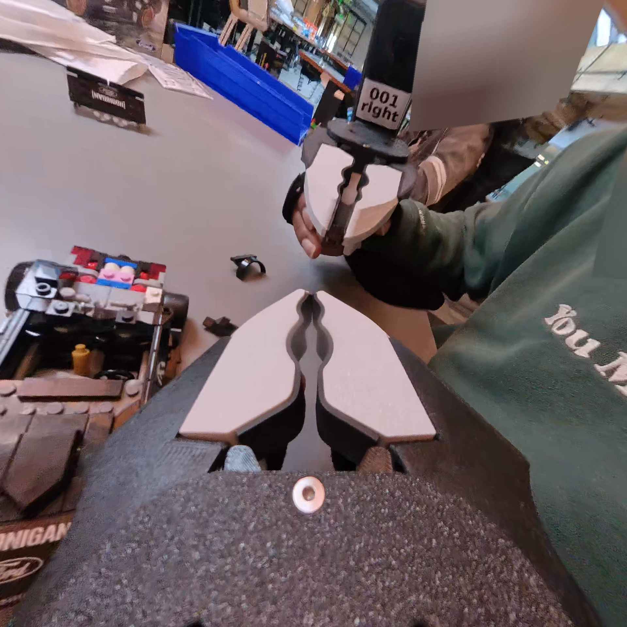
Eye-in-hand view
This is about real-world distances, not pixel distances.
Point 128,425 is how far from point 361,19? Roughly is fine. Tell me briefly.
Straight-line distance, point 361,19 to point 128,425: 660 cm.
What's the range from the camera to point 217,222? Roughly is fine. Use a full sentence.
Point 217,222 has a depth from the camera of 27 cm.
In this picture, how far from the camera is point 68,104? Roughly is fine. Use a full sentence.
Point 68,104 is at a depth of 27 cm.
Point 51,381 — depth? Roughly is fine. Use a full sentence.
In camera coordinates, point 51,381 has a depth of 11 cm.
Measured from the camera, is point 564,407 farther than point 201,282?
no
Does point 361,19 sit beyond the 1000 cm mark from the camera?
no
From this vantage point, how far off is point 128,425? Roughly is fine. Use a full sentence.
The camera is separated from point 128,425 by 6 cm.
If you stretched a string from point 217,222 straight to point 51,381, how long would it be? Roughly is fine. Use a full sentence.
The distance from point 217,222 to point 51,381 is 21 cm.
